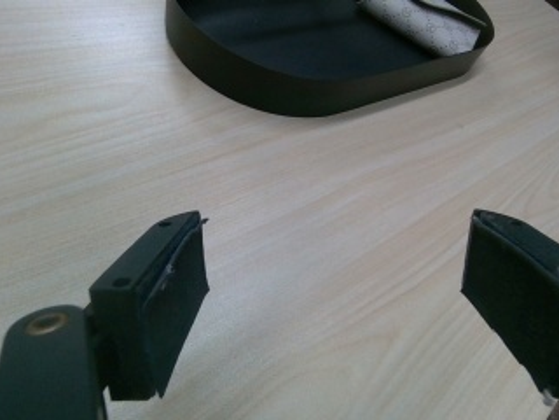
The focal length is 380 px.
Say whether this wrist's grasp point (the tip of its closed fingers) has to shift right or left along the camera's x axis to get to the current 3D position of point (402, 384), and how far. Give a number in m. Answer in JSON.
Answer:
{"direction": "right", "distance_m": 0.037}

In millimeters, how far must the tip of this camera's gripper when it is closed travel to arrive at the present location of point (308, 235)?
75

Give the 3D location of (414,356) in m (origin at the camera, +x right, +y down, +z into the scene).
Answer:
(0.061, 0.066, 0.167)

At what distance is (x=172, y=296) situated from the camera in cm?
7.8

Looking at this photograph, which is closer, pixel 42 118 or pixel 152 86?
pixel 42 118

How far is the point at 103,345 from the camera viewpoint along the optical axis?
6.7 cm

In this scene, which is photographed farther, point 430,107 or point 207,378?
point 430,107

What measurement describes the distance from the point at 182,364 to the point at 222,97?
0.149 meters

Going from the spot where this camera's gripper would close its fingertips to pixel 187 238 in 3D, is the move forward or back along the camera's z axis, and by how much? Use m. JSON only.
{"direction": "back", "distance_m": 0.027}

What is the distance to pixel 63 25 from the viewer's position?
222 millimetres

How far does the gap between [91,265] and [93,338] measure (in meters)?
0.099

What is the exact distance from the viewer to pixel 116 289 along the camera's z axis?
0.213ft

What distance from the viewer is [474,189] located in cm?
24.1

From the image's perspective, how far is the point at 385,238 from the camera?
199mm

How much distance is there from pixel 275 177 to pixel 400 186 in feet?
0.256

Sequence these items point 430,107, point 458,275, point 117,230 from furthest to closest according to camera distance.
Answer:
point 430,107
point 458,275
point 117,230

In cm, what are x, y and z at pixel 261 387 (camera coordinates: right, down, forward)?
(-0.7, 6.8, 14.4)

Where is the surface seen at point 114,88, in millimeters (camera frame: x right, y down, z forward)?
(-88, -65, 206)

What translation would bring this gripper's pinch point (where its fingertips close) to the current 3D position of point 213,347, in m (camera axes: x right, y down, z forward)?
(-0.041, 0.046, 0.035)

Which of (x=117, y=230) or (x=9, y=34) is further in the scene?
(x=9, y=34)

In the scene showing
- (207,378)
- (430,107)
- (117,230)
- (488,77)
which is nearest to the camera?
(207,378)

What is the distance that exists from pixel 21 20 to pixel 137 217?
14.1cm

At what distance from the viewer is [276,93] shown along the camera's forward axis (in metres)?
0.216

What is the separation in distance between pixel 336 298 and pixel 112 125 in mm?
138

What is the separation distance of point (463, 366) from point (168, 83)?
0.697 ft

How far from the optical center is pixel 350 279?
180mm

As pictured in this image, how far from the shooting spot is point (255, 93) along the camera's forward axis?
0.714 feet
